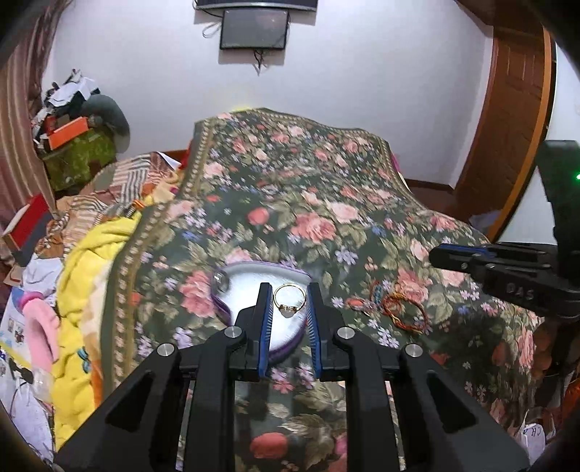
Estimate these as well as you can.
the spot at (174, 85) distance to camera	1.070 m
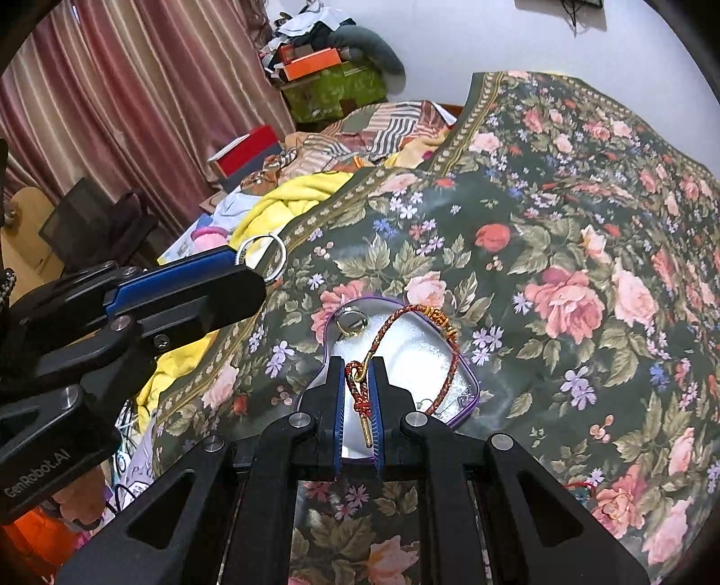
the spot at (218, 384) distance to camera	0.243 m
